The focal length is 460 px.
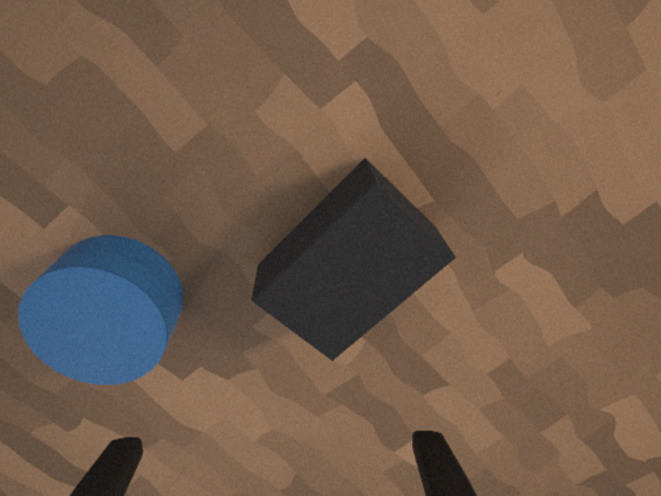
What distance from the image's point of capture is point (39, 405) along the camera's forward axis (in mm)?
243

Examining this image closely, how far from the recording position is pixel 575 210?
0.210 metres

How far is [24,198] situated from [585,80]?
23.8 centimetres

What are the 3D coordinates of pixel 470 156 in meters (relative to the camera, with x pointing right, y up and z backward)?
(0.059, 0.039, -0.196)

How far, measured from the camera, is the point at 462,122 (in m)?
0.189

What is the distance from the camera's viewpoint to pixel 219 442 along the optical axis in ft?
0.861

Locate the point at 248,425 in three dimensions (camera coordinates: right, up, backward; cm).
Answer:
(-4.7, -10.1, -25.8)

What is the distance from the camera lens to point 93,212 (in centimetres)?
19.7

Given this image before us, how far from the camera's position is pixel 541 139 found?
0.194 m

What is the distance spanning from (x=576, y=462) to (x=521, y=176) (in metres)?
0.196

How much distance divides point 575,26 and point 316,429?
0.757 feet

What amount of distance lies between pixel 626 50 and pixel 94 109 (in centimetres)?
21.0

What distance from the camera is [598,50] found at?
0.180 m

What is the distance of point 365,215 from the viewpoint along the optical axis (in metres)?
0.169
